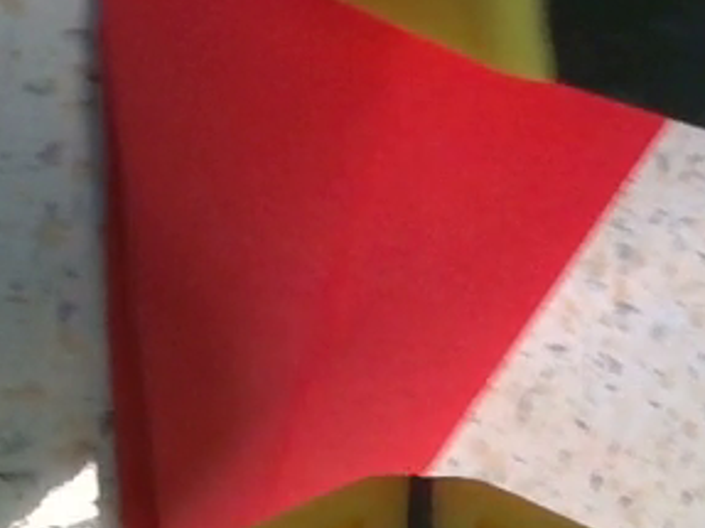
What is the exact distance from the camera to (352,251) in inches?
4.80

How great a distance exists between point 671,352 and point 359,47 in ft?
0.265

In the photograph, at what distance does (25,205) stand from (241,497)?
4.5 centimetres

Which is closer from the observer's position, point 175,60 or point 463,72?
point 175,60

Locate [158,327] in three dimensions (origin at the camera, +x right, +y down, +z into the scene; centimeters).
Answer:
(-2.2, 0.7, 11.0)

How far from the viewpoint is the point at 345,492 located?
0.285ft

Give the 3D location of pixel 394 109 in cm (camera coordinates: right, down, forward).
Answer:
(0.5, -2.0, 12.1)

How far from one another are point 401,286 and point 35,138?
0.050 metres

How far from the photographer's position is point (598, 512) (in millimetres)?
158

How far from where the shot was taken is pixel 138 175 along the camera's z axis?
0.105 meters

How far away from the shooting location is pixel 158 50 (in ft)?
0.339

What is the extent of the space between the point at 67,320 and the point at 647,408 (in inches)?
3.88

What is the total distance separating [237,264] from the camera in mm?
113

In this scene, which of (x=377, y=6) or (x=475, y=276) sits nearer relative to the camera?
(x=377, y=6)

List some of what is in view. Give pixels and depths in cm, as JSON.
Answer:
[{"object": "red paper", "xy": [325, 205], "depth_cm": 11.8}]

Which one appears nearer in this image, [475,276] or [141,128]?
[141,128]

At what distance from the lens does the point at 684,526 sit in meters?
0.171

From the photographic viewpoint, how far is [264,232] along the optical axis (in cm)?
11.5
